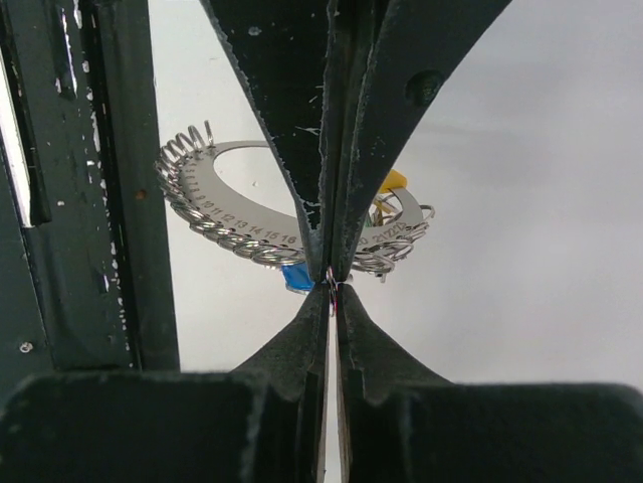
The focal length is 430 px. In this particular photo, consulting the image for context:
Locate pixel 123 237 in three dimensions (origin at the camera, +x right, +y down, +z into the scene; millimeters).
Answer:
(-158, -3, 350)

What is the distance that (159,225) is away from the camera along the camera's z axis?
35.1cm

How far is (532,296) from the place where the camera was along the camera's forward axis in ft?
1.527

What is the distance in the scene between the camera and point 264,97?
0.084 metres

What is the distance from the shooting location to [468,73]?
1.141 feet

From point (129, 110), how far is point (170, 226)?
3.60 inches

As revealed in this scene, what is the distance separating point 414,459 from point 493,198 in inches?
16.09

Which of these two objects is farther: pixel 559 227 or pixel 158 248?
pixel 559 227

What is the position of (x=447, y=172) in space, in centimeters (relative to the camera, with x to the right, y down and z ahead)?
(11.3, -6.1, 38.1)

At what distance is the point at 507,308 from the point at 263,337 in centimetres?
26.5

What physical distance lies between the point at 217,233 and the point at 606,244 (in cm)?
45.2

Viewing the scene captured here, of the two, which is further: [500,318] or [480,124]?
[500,318]

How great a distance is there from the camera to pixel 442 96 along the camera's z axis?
0.351 meters

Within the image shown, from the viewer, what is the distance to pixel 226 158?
1.105ft

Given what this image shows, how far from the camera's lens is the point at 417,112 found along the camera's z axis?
91 millimetres

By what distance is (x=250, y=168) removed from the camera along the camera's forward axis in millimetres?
343

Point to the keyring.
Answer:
[392,182]

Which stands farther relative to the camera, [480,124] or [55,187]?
[480,124]
